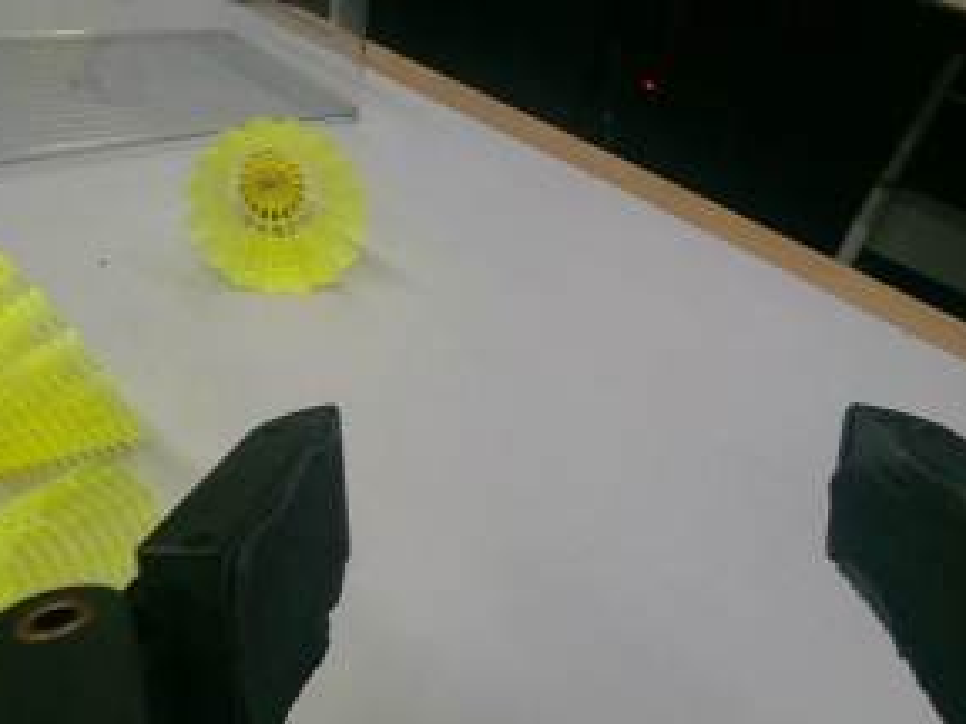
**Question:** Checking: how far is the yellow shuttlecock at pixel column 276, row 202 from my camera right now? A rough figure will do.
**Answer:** Approximately 276 mm.

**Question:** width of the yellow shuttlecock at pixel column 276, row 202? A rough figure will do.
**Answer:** Approximately 63 mm.

